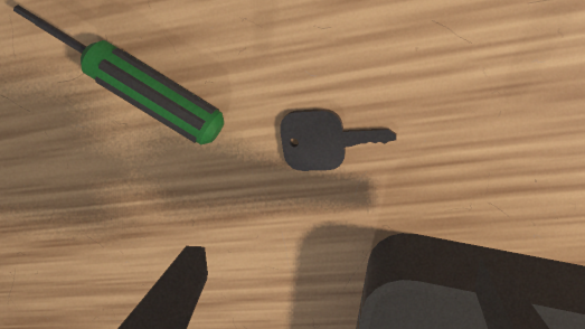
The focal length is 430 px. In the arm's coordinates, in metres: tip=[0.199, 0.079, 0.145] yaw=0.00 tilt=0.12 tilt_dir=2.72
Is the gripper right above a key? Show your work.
Key: at (322, 139)
Where the gripper would land: (355, 198)
Offset right in the picture ≈ -0.015 m
Offset up in the picture ≈ 0.029 m
Picture right, in the arm's axes = (cos(yaw), sin(yaw)) = (cos(0.00), sin(0.00)) = (1.000, 0.000)
Picture up, in the arm's axes = (-sin(yaw), cos(yaw)) = (0.000, 1.000)
Move = offset right × picture right + offset up × picture up = -0.015 × (1.000, 0.000) + 0.029 × (0.000, 1.000) = (-0.015, 0.029) m
Target = tip + move = (0.199, 0.079) + (-0.015, 0.029) = (0.184, 0.108) m
Distance to move = √((-0.015)² + 0.029²) = 0.033 m
Lined up (within 0.02 m)? 0.033 ≥ 0.02, so no
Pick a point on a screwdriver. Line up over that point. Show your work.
Screwdriver: at (141, 85)
Where the gripper would land: (355, 198)
Offset right in the picture ≈ -0.086 m
Offset up in the picture ≈ 0.051 m
Picture right, in the arm's axes = (cos(yaw), sin(yaw)) = (cos(0.00), sin(0.00)) = (1.000, 0.000)
Picture up, in the arm's axes = (-sin(yaw), cos(yaw)) = (0.000, 1.000)
Move = offset right × picture right + offset up × picture up = -0.086 × (1.000, 0.000) + 0.051 × (0.000, 1.000) = (-0.086, 0.051) m
Target = tip + move = (0.199, 0.079) + (-0.086, 0.051) = (0.113, 0.130) m
Distance to move = √((-0.086)² + 0.051²) = 0.100 m
Lined up already (within 0.02 m)? 0.100 ≥ 0.02, so no
